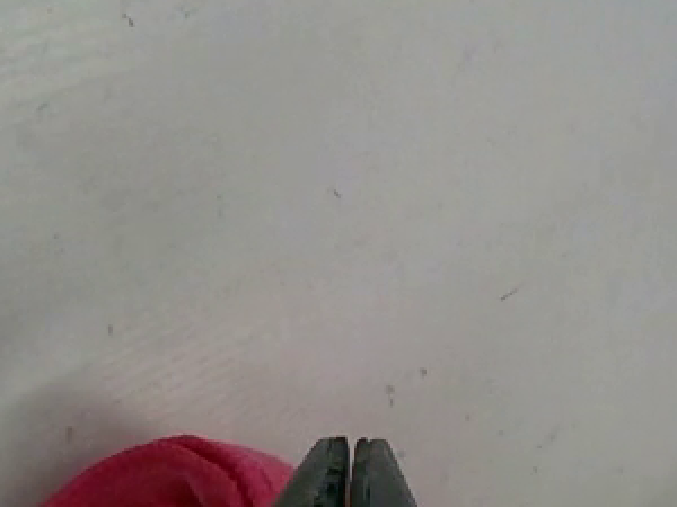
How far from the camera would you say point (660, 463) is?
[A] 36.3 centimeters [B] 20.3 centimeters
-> [A] 36.3 centimeters
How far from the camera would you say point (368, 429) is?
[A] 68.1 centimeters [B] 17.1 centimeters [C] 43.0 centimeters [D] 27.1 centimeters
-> [D] 27.1 centimeters
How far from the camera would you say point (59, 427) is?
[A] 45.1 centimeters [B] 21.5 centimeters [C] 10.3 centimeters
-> [B] 21.5 centimeters
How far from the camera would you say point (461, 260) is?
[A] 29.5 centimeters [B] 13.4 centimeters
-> [A] 29.5 centimeters
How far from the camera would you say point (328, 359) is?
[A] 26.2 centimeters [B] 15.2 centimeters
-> [A] 26.2 centimeters
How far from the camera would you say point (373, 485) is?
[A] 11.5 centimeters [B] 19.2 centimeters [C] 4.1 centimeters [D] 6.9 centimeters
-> [A] 11.5 centimeters
